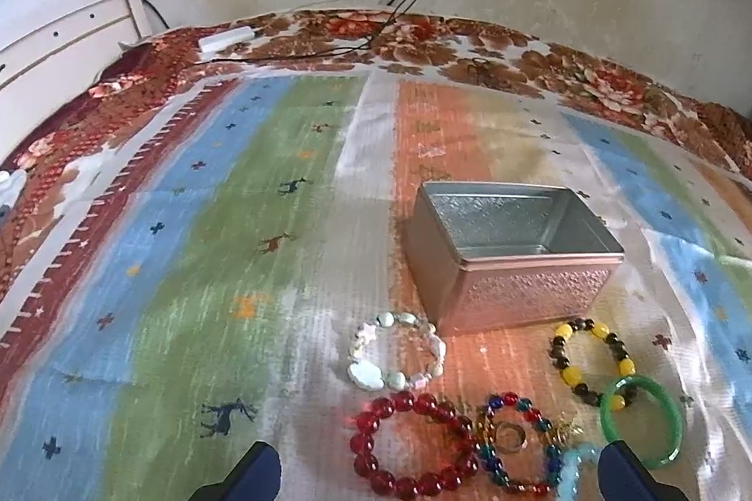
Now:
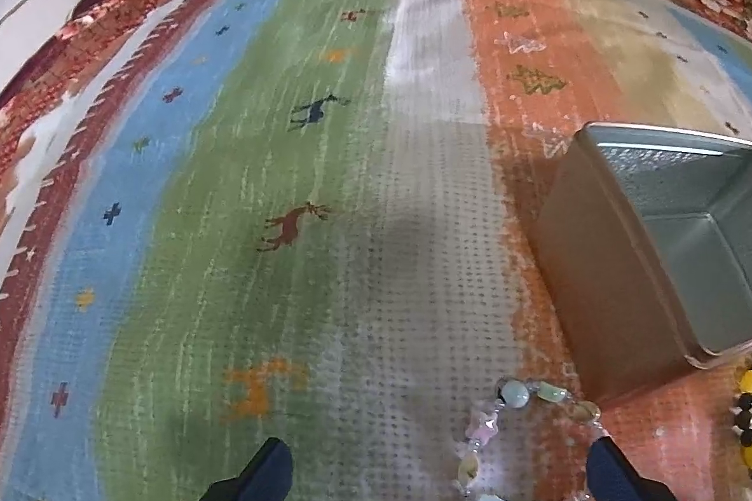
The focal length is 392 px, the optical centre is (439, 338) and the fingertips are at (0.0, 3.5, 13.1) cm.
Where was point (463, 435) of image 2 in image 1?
[356, 336]
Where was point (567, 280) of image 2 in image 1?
[419, 266]
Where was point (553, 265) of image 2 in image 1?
[415, 266]
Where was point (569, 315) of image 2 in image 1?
[423, 290]
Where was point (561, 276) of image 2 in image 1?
[419, 270]
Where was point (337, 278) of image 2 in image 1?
[297, 265]
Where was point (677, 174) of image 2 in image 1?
[502, 214]
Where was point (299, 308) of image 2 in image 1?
[275, 276]
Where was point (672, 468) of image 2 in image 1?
[494, 372]
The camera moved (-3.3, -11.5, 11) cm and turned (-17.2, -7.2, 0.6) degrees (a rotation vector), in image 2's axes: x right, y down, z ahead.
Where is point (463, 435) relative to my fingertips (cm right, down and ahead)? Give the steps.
Same point in image 1: (356, 336)
Lens distortion: small
With the camera's turn undone = (356, 336) rotated by (17.2, 7.2, -0.6) degrees = (403, 216)
Parallax in y = 216 − 435 = -219 px
Pixels from centre = 216 − 338 = -122 px
Depth = (focal length × move down − pixels from centre × move ahead) / parallax = (392 × (-11.5) − (-122) × 11) / (-219) = (-4508 − (-1342)) / (-219) = -3166 / (-219) = 14.5 cm
Right of the camera = (x − centre x) × depth / focal length = (463 − 439) × 14.5 / 392 = 0.9 cm
Down from the camera = (y − centre y) × depth / focal length = (435 − 338) × 14.5 / 392 = 3.6 cm
From the fingertips = (right, down, depth) − fingertips = (0.9, 3.6, 14.5) − (0.0, 3.5, 13.1) = (0.9, 0.1, 1.4) cm
Would closing now pinch that exact spot? maybe
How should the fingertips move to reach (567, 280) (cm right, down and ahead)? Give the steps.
Same point in image 1: (419, 266)
Lens distortion: small
With the camera's turn undone = (419, 266) rotated by (17.2, 7.2, -0.6) degrees = (468, 133)
Parallax in y = 133 − 280 = -147 px
Pixels from centre = 133 − 338 = -205 px
Depth = (focal length × move down − pixels from centre × move ahead) / parallax = (392 × (-11.5) − (-205) × 11) / (-147) = (-4508 − (-2255)) / (-147) = -2253 / (-147) = 15.3 cm
Right of the camera ≈ 5.2 cm
Down from the camera ≈ -2.4 cm
From the fingertips = (right, down, depth) − fingertips = (5.2, -2.4, 15.3) − (0.0, 3.5, 13.1) = (5.2, -5.9, 2.2) cm
Would closing now pinch that exact spot? no
